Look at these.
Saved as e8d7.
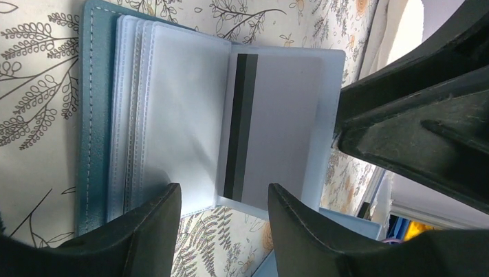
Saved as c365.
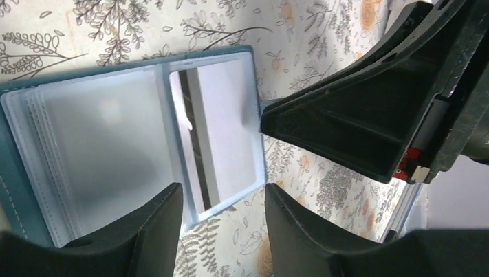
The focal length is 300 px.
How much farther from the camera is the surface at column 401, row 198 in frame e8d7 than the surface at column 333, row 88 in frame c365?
645 mm.
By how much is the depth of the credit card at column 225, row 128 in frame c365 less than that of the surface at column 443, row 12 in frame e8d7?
312 mm.
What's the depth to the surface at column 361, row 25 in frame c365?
336 mm.
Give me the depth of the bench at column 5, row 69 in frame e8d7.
93 mm.
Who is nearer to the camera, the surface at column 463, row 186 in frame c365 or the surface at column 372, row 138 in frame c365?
The surface at column 372, row 138 in frame c365.
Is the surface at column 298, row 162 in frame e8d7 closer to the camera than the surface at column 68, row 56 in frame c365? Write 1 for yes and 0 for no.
0
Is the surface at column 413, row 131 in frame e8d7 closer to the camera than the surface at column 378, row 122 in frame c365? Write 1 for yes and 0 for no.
1
